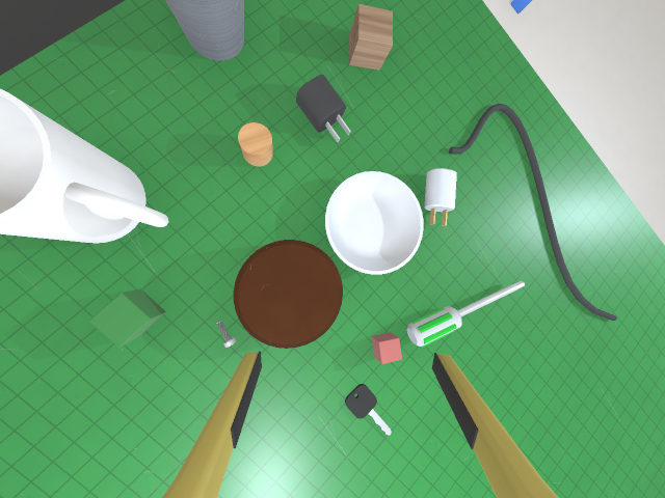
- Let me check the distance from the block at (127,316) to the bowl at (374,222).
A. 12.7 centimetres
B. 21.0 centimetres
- B
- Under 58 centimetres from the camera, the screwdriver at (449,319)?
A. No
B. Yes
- B
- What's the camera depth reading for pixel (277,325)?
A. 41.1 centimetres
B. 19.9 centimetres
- B
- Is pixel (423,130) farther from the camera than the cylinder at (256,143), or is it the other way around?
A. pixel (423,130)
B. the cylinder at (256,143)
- A
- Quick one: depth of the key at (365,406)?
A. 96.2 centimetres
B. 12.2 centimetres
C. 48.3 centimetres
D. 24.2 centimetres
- D
